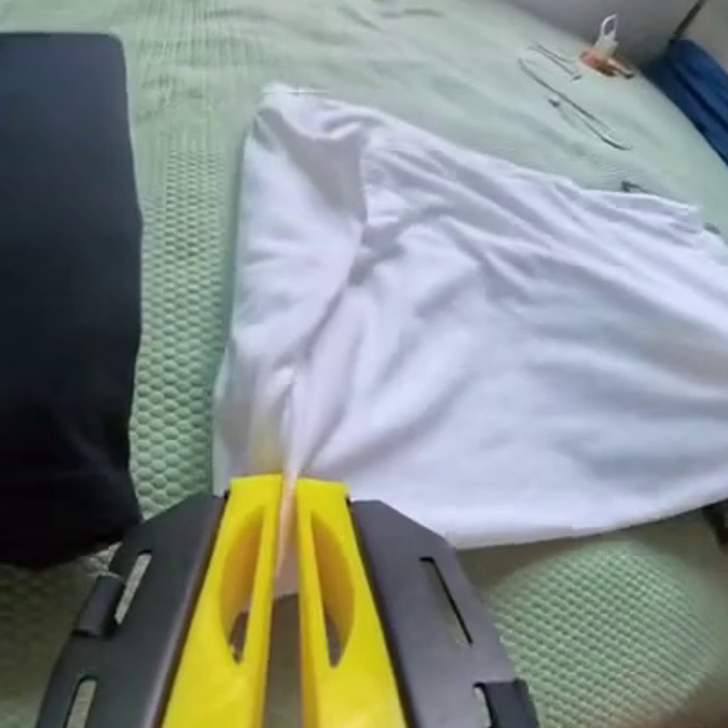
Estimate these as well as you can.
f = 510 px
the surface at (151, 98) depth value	446 mm
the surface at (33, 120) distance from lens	265 mm
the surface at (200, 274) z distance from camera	333 mm
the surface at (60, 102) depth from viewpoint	288 mm
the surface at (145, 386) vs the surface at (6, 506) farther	The surface at (145, 386)
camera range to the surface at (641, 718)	294 mm
